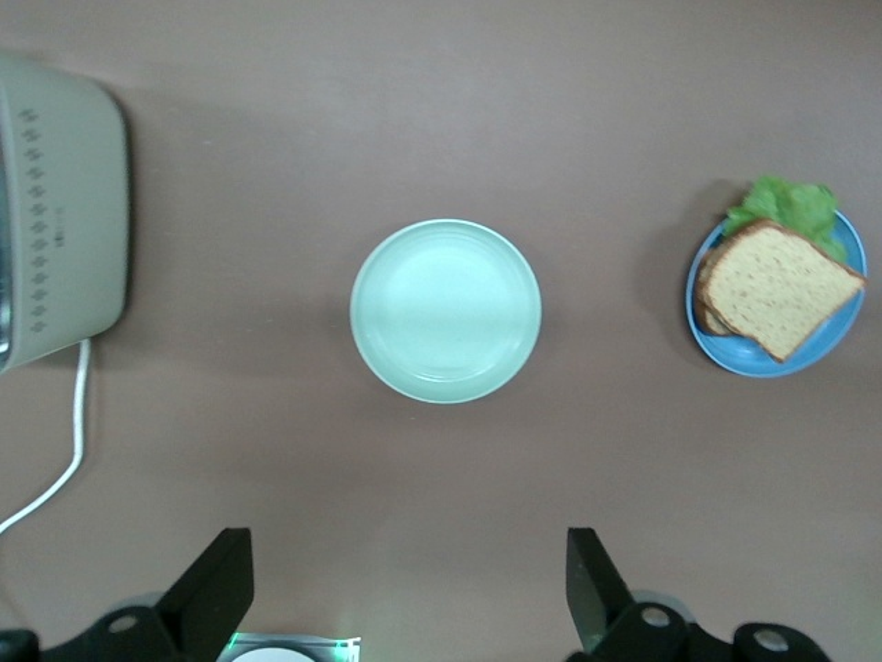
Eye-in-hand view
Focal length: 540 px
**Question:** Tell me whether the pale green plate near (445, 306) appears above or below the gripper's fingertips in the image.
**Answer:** above

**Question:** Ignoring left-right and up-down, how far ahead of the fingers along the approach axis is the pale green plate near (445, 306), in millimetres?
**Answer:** 424

